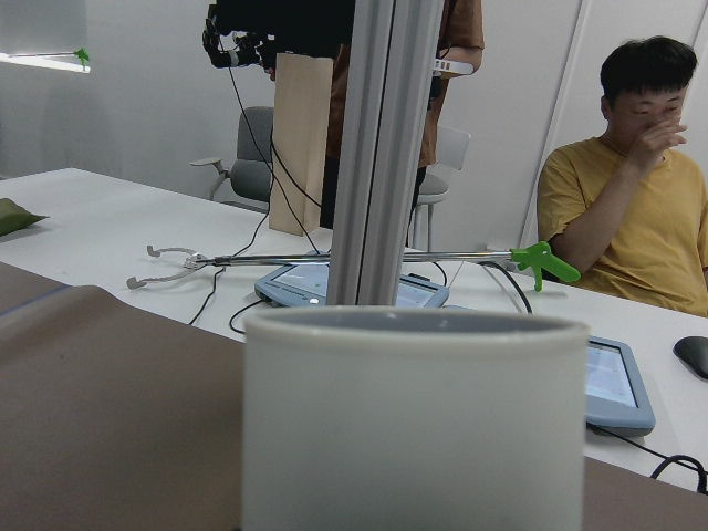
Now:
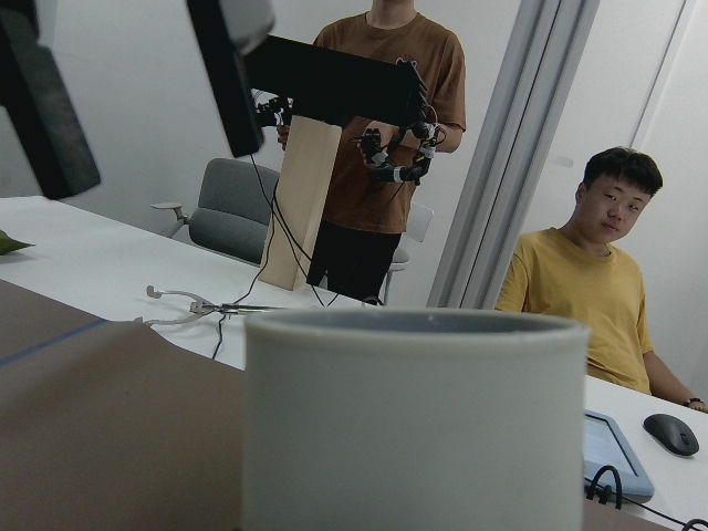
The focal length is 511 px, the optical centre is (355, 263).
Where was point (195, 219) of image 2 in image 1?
[235, 172]
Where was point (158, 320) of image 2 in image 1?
[151, 278]
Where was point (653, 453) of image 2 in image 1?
[677, 379]
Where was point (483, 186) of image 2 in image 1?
[366, 109]
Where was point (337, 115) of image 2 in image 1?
[317, 46]
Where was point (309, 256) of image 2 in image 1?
[315, 199]
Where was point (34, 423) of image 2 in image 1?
out of view
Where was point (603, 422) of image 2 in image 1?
[615, 349]
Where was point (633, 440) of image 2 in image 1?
[656, 367]
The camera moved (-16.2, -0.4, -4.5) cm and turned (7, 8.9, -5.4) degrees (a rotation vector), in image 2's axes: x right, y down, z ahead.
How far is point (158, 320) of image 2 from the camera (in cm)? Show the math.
In image 1: (151, 278)
Lens distortion: small
Corrected for the turn = (151, 278) rotated by (-7, -8.9, 5.4) degrees = (46, 320)
Disparity in x = 46 - 158 = -112 px
Pixels from centre = 46 - 355 = -309 px
Depth = (focal length * move right - pixels from centre * move ahead) / disparity = (511 * (-16.2) - (-309) * (-4.5)) / (-112) = (-8278.2 - 1390.5) / (-112) = -9668.7 / (-112) = 86.3 cm
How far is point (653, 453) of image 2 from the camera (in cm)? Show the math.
In image 1: (677, 379)
Lens distortion: small
Corrected for the turn = (677, 379) rotated by (-7, -8.9, 5.4) degrees = (571, 460)
Disparity in x = 571 - 653 = -82 px
Pixels from centre = 571 - 355 = 216 px
Depth = (focal length * move right - pixels from centre * move ahead) / disparity = (511 * (-16.2) - 216 * (-4.5)) / (-82) = (-8278.2 - (-972)) / (-82) = -7306.2 / (-82) = 89.1 cm
